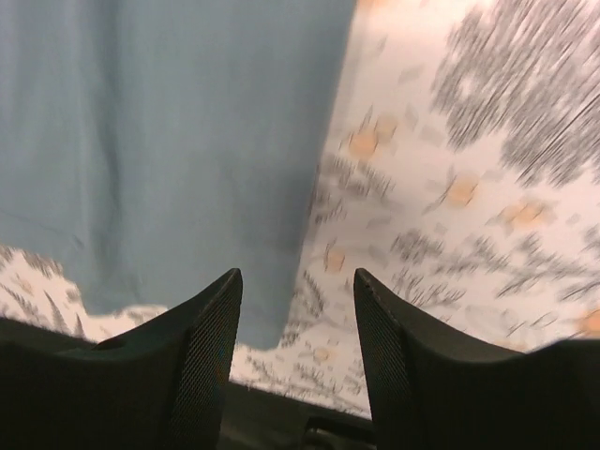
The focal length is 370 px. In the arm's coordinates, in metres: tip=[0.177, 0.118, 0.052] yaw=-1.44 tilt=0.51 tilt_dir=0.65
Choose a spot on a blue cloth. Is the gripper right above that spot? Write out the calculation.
Blue cloth: at (163, 124)
Spot straight below the gripper: (320, 233)
Error right in the image ≈ -0.080 m
Error up in the image ≈ 0.051 m
Image right, in the arm's axes = (cos(yaw), sin(yaw)) = (cos(-1.44), sin(-1.44)) = (0.130, -0.991)
Image up, in the arm's axes = (-sin(yaw), cos(yaw)) = (0.991, 0.130)
Move = error right × image right + error up × image up = -0.080 × (0.130, -0.991) + 0.051 × (0.991, 0.130) = (0.040, 0.086) m
New position = tip + move = (0.177, 0.118) + (0.040, 0.086) = (0.217, 0.204) m
Length of the move = √(0.040² + 0.086²) = 0.095 m
Lined up (within 0.02 m)? 0.095 ≥ 0.02, so no
